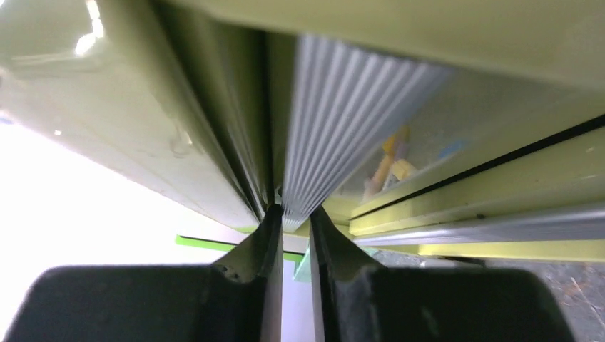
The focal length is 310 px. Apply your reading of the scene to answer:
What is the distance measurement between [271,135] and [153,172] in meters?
0.03

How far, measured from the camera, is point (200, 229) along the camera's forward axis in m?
0.54

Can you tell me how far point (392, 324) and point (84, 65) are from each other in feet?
0.18

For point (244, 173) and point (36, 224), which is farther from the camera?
point (36, 224)

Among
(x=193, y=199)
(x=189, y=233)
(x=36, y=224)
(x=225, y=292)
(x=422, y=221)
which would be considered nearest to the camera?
(x=225, y=292)

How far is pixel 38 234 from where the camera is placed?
728mm

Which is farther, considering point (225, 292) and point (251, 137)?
point (251, 137)

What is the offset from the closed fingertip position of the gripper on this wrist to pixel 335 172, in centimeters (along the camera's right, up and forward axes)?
(1.1, 1.7, -7.0)

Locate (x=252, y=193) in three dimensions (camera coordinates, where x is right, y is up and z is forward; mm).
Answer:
(-16, -7, 103)

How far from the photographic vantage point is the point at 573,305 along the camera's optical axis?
13.9 cm

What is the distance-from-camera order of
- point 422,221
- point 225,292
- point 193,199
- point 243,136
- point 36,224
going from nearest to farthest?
point 225,292
point 243,136
point 193,199
point 422,221
point 36,224

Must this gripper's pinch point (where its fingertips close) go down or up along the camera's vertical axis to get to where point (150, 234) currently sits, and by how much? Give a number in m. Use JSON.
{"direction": "down", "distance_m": 0.142}

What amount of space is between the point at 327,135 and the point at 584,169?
52mm

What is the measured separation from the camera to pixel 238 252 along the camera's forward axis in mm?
85

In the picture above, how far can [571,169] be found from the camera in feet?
0.21

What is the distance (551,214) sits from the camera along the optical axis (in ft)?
0.24

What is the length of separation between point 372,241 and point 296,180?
14.6 centimetres

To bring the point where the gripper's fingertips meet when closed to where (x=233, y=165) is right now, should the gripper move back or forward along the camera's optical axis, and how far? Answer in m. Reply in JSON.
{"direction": "back", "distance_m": 0.067}

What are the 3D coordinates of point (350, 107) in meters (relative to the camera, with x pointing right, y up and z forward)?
(0.008, 0.011, 0.052)

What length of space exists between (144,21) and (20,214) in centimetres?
95.6

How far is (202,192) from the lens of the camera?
0.10m

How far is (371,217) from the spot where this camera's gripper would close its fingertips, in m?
0.07

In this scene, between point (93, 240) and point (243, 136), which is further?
point (93, 240)

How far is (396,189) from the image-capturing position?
14.4cm

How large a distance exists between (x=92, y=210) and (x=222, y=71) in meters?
0.89

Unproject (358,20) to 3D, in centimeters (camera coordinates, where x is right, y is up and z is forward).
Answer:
(0.7, 1.9, 3.7)

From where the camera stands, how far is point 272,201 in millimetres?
128
